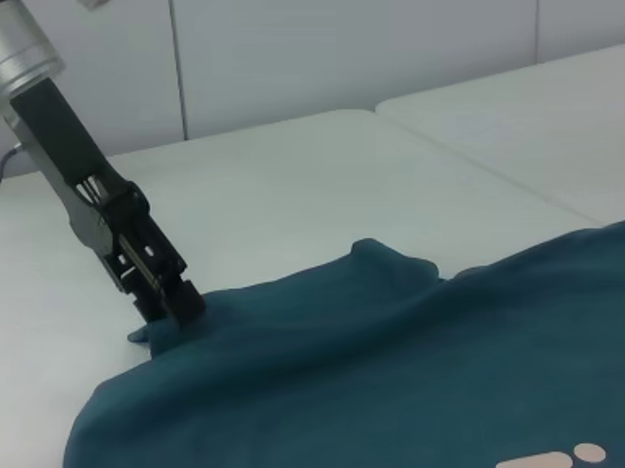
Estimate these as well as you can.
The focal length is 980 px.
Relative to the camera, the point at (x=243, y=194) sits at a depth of 77.9 cm.
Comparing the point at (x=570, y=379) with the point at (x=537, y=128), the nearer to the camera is the point at (x=570, y=379).
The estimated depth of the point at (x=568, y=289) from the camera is 61.2 cm.
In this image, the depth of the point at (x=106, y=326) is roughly 60.2 cm.
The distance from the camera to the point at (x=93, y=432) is 49.5 cm.
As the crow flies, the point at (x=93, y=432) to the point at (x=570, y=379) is 24.4 cm.
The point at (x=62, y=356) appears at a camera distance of 57.5 cm.
